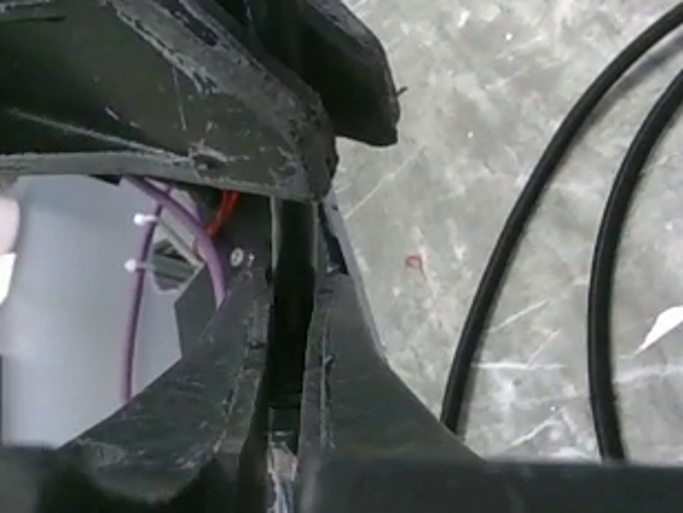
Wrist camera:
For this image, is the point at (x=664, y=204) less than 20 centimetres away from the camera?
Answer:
no
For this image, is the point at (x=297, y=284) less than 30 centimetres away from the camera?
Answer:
yes
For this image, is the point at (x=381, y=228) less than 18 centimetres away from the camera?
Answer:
no
